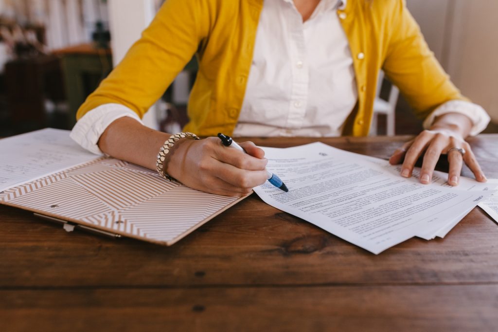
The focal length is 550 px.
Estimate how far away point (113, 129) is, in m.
0.695
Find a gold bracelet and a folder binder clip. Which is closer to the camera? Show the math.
Gold bracelet: pixel (167, 151), depth ≈ 62.2 cm
Folder binder clip: pixel (78, 226), depth ≈ 52.2 cm
Depths: 52.2 < 62.2
Closer to the camera: folder binder clip
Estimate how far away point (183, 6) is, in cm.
81.5
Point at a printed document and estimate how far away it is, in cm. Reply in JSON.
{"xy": [362, 196], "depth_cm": 60.0}
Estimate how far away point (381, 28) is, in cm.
91.3
